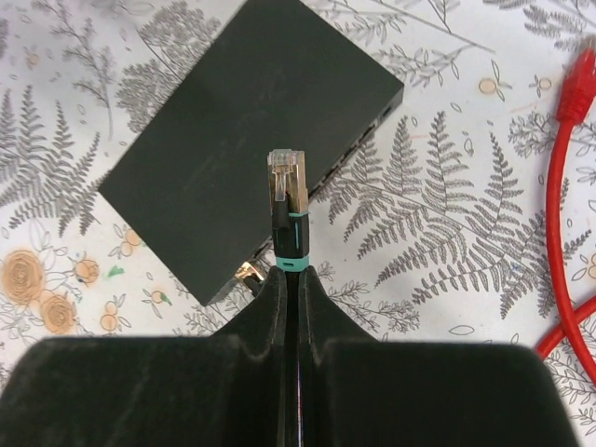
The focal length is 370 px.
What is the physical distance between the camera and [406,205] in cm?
20.4

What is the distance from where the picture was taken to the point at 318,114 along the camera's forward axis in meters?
0.190

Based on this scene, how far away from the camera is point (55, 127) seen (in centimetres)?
26.0

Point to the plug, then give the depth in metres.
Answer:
[287, 200], 0.129 metres

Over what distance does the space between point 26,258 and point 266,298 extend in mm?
246

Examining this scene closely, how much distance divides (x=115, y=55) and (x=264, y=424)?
0.271 metres

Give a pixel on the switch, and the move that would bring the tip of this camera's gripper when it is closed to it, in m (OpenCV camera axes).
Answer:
[233, 140], offset (-0.034, -0.067, 0.051)

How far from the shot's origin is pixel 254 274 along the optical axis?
0.680 ft

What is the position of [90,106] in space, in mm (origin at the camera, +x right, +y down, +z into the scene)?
(-145, -85, 253)

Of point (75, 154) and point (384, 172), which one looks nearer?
point (384, 172)

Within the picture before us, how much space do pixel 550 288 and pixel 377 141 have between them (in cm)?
11.9

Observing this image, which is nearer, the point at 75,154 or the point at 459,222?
the point at 459,222

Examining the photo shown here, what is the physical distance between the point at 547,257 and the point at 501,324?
4.2cm

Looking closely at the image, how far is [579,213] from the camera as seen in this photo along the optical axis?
0.184 m

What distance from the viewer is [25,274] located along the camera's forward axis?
0.263 meters

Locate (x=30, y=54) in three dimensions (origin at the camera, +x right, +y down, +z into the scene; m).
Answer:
(-0.197, -0.127, 0.266)

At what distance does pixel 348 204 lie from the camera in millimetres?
211

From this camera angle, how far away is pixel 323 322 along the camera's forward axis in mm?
88

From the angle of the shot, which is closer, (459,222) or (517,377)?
(517,377)
